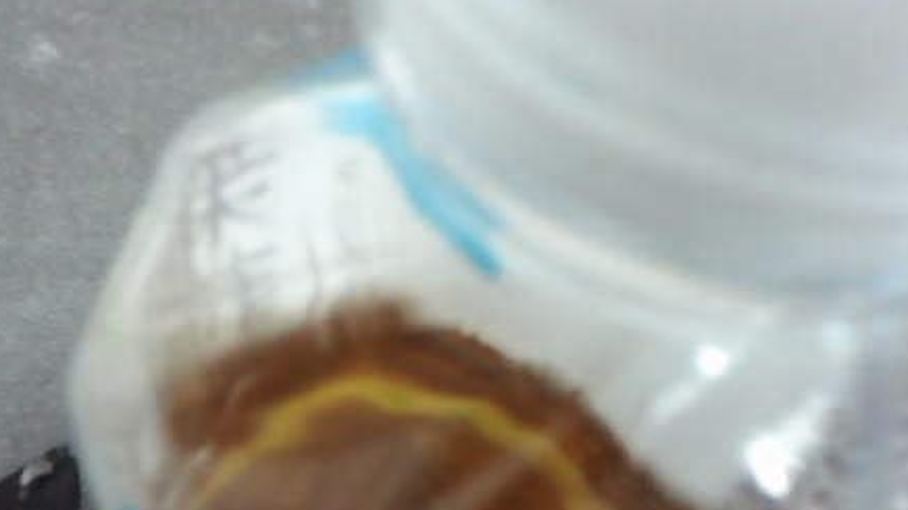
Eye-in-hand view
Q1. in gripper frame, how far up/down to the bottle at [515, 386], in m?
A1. down by 0.058

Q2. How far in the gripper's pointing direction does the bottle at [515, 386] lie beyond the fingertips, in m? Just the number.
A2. 0.126

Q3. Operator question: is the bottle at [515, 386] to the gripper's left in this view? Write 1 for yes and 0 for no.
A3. 0

